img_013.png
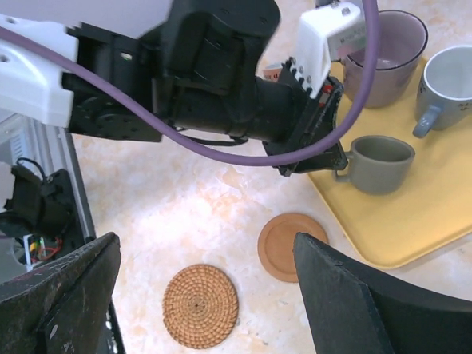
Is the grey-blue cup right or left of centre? Right.
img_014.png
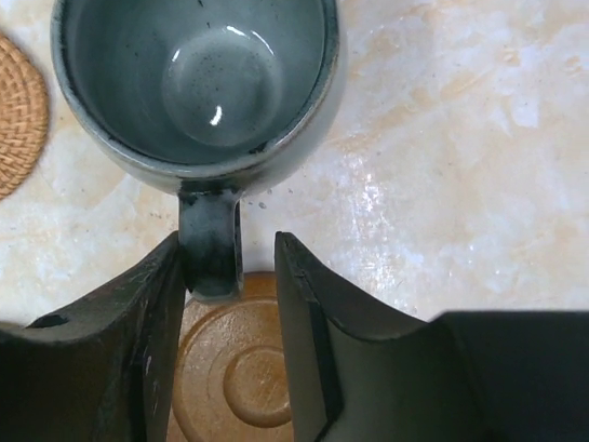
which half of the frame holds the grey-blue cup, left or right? Left.
